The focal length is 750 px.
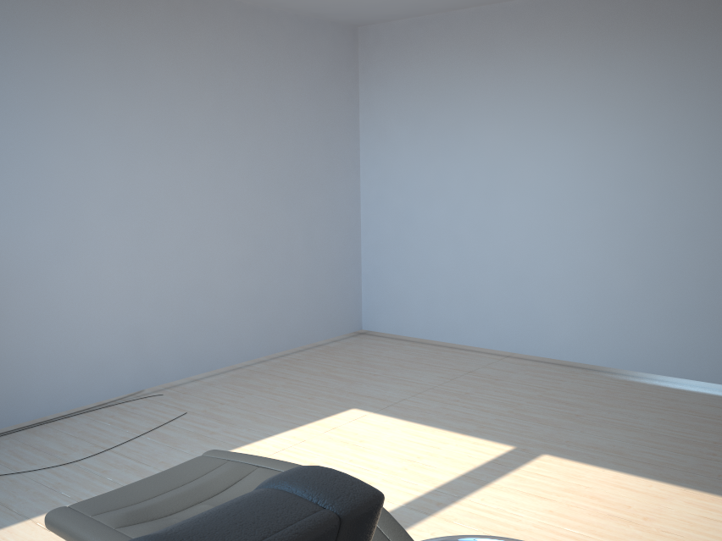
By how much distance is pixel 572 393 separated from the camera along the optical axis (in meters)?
5.41

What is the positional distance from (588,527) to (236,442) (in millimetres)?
2097

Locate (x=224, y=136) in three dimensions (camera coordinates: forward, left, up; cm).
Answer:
(591, 107, 105)

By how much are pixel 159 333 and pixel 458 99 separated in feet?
10.5

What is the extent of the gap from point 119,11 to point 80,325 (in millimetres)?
2145

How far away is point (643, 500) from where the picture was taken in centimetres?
364

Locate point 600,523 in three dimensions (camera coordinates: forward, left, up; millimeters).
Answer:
(3408, -1088, -1152)

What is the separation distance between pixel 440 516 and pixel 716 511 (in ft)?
4.24

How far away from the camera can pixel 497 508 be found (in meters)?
3.57

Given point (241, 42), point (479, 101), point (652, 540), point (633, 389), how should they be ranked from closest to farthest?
point (652, 540) → point (633, 389) → point (241, 42) → point (479, 101)

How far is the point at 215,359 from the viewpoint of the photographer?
599cm

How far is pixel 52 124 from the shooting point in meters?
4.79

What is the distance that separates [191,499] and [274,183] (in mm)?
4474

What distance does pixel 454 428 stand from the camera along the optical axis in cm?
468

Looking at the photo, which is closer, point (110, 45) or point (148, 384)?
point (110, 45)

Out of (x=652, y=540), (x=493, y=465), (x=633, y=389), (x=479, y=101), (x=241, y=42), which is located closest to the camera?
(x=652, y=540)

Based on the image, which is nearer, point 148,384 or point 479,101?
point 148,384

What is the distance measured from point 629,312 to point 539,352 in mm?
842

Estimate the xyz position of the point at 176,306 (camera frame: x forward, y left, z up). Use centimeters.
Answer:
(566, 139, -27)

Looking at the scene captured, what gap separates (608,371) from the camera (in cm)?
595

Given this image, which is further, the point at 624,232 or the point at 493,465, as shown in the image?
the point at 624,232

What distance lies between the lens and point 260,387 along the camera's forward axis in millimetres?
5639

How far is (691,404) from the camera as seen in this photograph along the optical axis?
5.12 m
